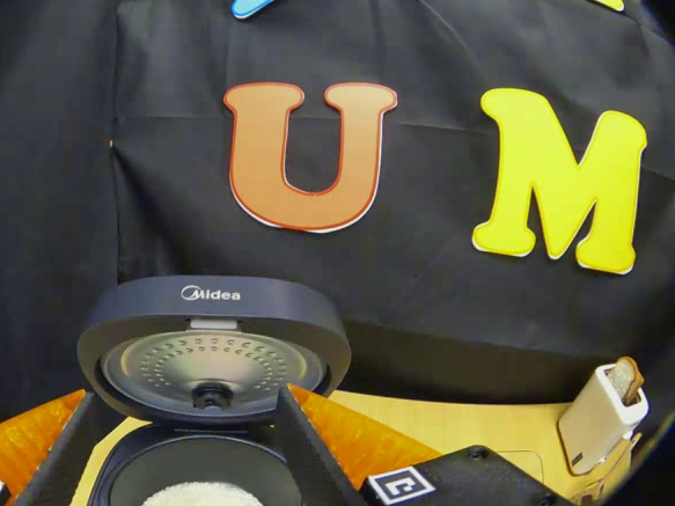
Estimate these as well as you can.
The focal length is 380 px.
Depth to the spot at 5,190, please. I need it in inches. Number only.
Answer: 19.0
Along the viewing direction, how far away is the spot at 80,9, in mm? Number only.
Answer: 502
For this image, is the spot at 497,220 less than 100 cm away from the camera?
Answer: yes
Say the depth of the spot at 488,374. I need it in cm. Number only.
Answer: 63.5
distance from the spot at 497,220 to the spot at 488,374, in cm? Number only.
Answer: 31.8
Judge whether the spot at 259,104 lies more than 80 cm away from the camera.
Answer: no
